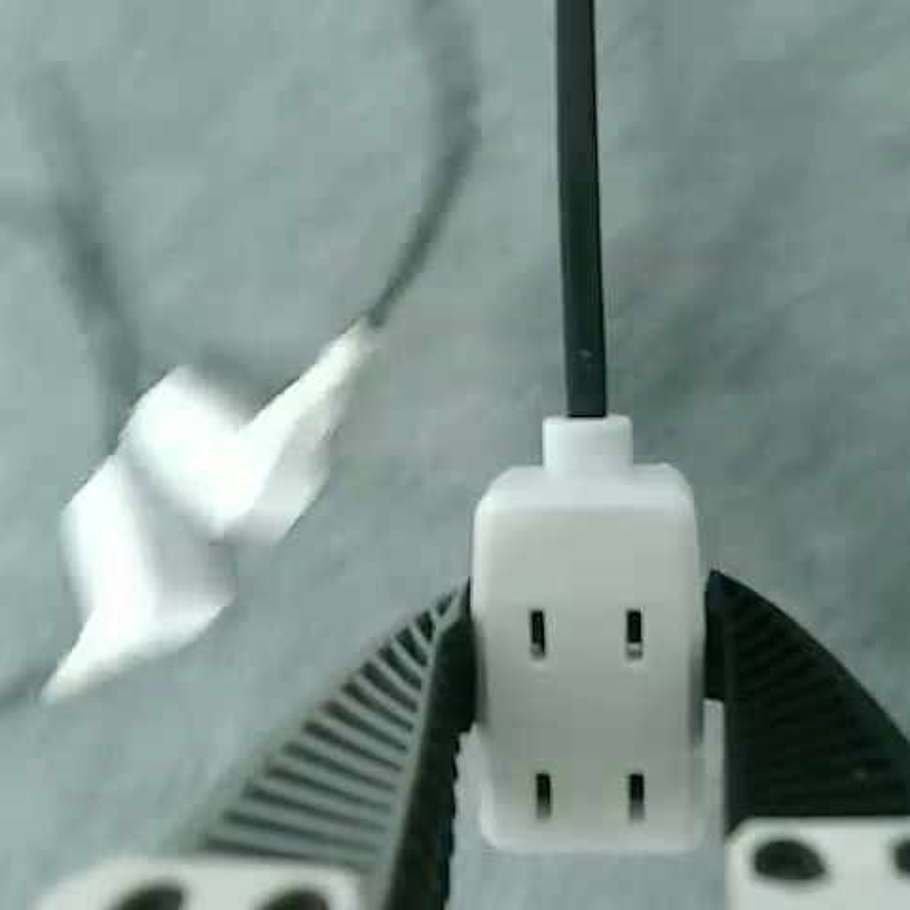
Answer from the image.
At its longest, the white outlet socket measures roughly 60 millimeters.
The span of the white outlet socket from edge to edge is 32 millimeters.
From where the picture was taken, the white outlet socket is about 116 millimeters away.
